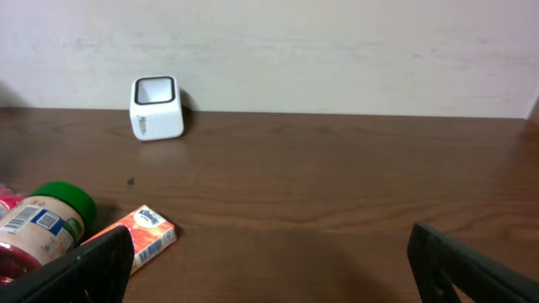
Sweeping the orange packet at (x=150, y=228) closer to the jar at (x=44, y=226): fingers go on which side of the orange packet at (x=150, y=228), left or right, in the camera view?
right
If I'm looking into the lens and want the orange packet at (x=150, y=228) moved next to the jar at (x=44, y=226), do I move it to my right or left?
right
